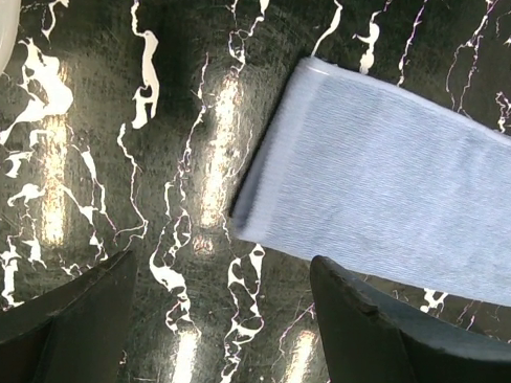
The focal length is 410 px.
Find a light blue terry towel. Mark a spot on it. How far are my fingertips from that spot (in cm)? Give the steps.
Where the fingertips would meet: at (223, 263), depth ≈ 14.9 cm
Light blue terry towel: at (370, 177), depth ≈ 27.4 cm
Ahead = object depth − fingertip depth = 27.4 − 14.9 = 12.5 cm
Right of the fingertips ≈ 9.7 cm
Down from the fingertips ≈ -4.1 cm
Total distance = √(ahead² + right² + down²) = √(12.5² + 9.7² + (-4.1)²) = 16.3 cm
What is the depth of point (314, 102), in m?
0.247
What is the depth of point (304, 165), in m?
0.263
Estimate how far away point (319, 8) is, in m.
0.226
